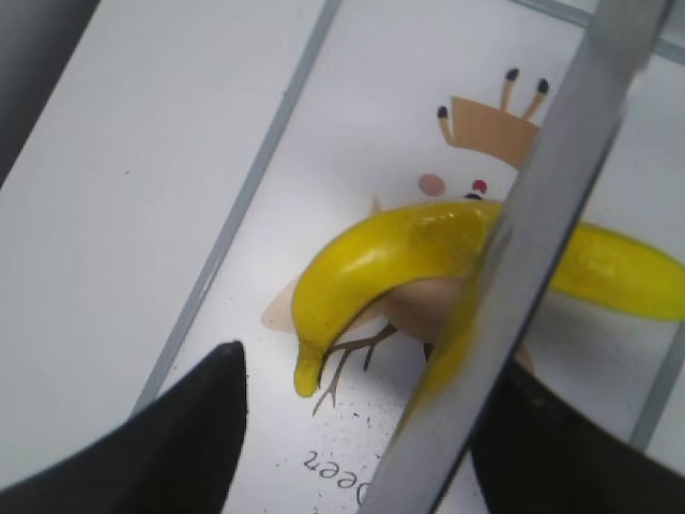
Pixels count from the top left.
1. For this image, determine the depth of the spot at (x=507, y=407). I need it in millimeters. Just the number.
97
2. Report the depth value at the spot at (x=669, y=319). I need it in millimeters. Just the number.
223
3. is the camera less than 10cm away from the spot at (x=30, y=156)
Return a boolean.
false
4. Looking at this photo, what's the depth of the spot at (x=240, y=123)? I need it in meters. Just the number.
0.279
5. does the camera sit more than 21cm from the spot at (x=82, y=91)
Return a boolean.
true
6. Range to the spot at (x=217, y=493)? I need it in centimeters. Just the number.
10.5
